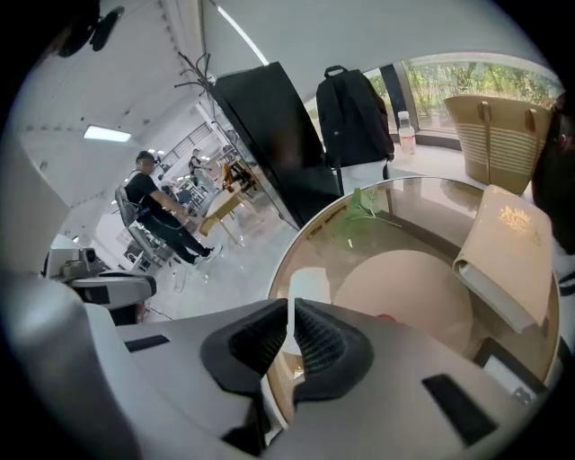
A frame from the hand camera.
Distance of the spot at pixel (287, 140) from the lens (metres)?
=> 0.70 m
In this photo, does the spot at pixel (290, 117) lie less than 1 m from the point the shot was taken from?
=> yep
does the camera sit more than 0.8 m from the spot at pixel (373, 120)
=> nope
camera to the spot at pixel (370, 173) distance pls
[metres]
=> 0.65 m
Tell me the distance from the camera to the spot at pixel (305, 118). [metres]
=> 0.69 m
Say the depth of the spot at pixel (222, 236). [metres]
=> 2.14 m
